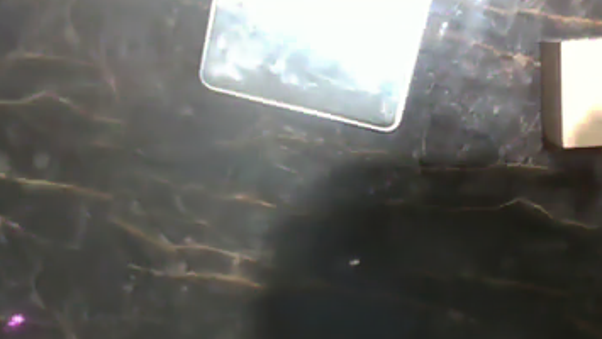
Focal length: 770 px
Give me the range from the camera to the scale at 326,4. 39.8 cm
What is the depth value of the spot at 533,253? 41.0 cm
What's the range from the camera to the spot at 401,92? 40.2 cm
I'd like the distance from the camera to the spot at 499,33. 39.9 cm
